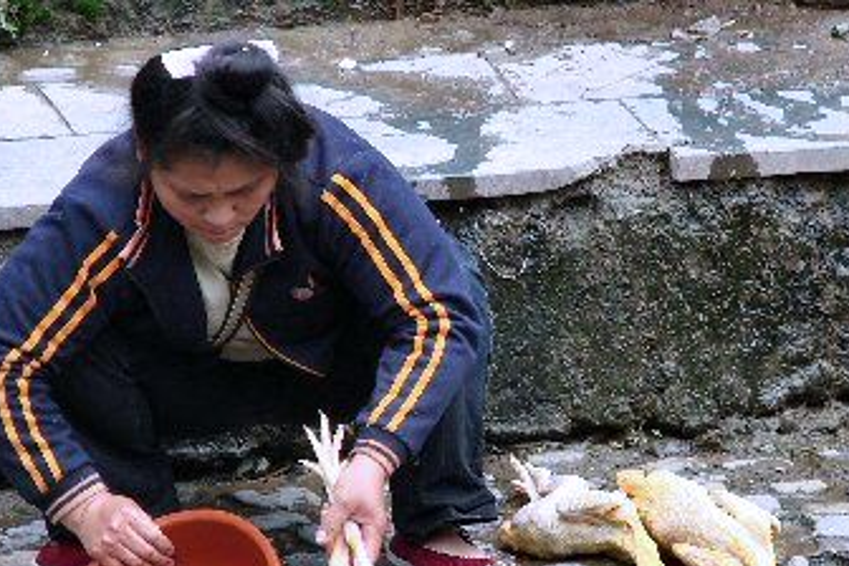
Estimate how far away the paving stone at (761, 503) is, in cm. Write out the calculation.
Edge pixels: (744, 495), (779, 514)
Physical span ≈ 9.1 cm
Span in the image = √((779 - 744)² + (514 - 495)²) = 40 px
Focal length ≈ 4130 px
Distance from the camera = focal length · physical span / span in the image = 4130 · 9.1 / 40 = 939.6 cm
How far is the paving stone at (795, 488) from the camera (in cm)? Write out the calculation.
Edge pixels: (774, 490), (827, 485)
Physical span ≈ 12.4 cm
Span in the image = √((827 - 774)² + (490 - 485)²) = 53 px
Distance from the camera = focal length · physical span / span in the image = 4130 · 12.4 / 53 = 966.3 cm
